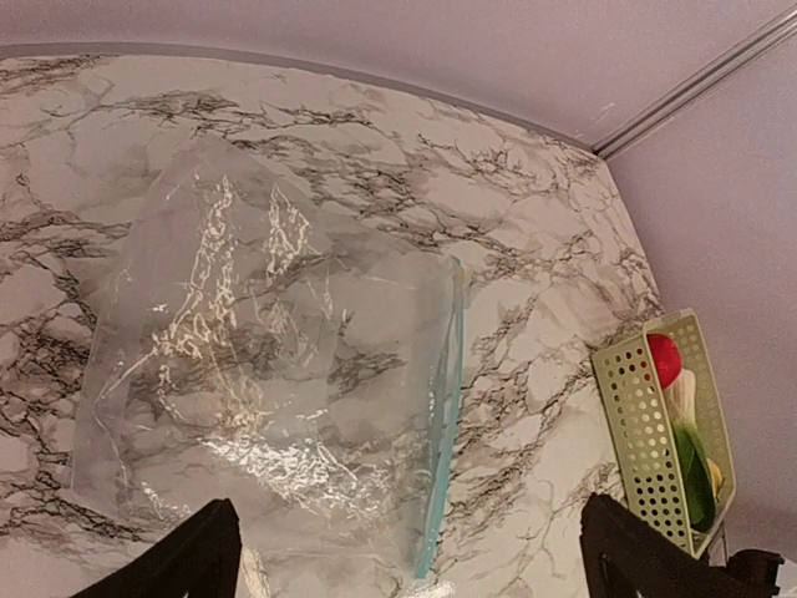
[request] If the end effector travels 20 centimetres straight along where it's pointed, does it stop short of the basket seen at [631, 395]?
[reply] Yes.
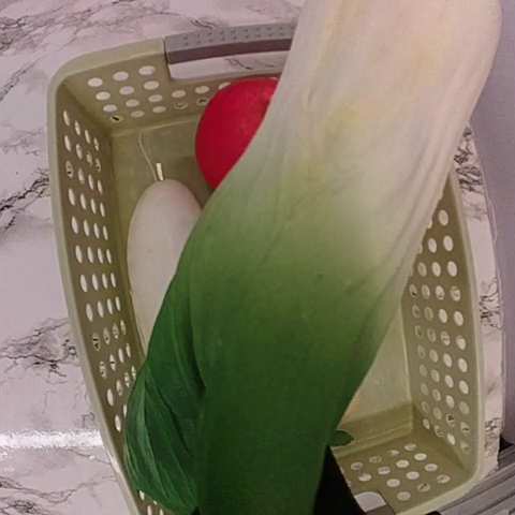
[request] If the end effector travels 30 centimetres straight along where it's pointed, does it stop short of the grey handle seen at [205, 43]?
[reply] No.
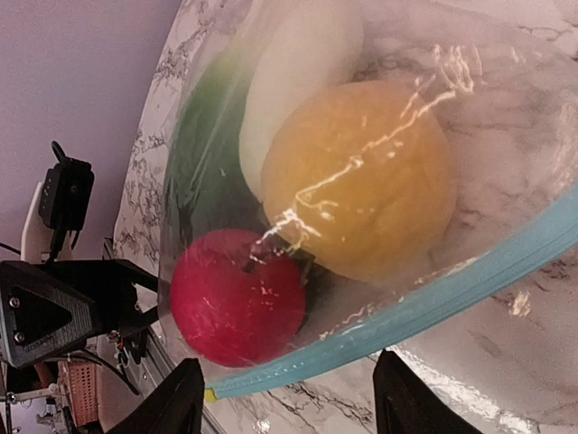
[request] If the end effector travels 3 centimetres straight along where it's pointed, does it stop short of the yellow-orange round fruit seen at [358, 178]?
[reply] Yes.
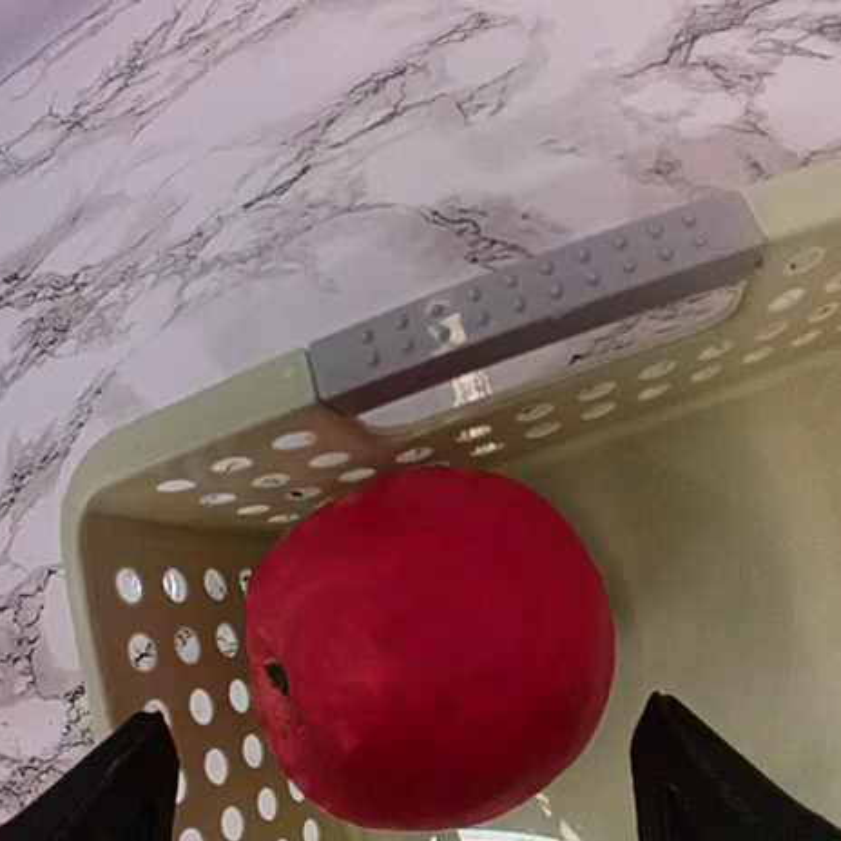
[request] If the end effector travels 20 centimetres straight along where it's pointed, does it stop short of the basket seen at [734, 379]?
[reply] No.
